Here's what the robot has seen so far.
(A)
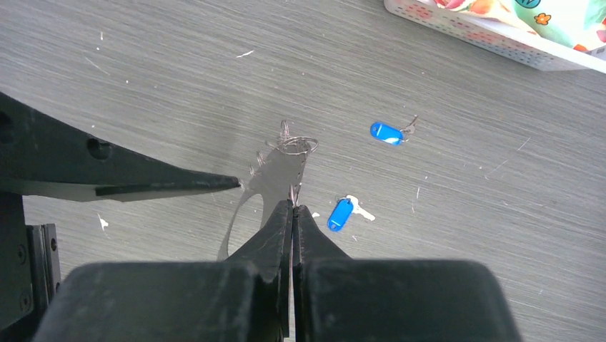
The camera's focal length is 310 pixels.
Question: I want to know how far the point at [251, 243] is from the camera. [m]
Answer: 0.095 metres.

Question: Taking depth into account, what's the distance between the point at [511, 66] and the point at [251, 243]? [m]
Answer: 0.538 metres.

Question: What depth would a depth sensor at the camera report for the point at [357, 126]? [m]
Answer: 0.440 metres.

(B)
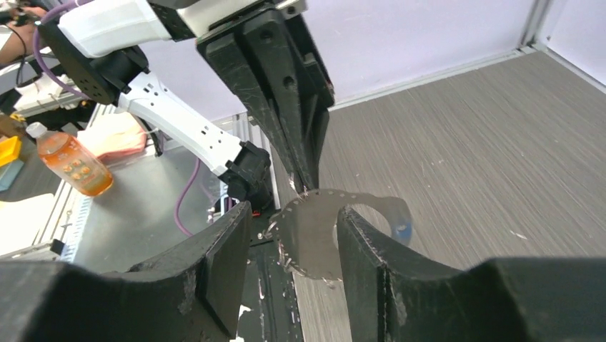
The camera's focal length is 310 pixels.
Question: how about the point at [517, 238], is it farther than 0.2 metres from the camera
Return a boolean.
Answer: True

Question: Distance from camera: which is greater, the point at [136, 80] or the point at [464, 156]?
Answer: The point at [464, 156].

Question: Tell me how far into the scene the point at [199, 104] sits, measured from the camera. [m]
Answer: 0.812 metres.

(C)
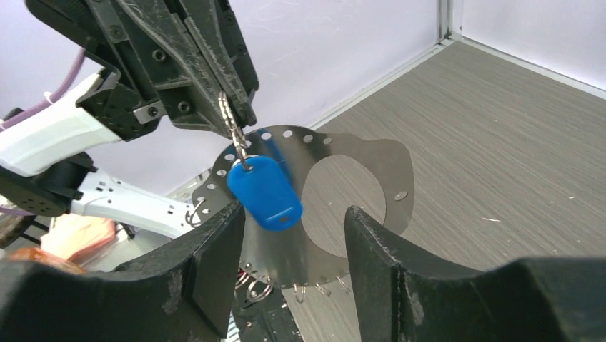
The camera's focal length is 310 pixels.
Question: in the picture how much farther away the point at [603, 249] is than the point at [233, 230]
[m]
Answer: 0.307 metres.

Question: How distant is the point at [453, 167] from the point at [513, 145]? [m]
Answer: 0.118 metres.

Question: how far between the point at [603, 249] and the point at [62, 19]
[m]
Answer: 0.684 metres.

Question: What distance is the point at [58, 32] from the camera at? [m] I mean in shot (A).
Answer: 0.396 metres.

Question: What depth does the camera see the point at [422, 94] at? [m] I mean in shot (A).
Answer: 0.451 metres.

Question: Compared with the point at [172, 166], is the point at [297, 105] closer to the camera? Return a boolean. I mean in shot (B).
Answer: True

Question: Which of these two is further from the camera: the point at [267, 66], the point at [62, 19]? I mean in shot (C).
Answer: The point at [267, 66].

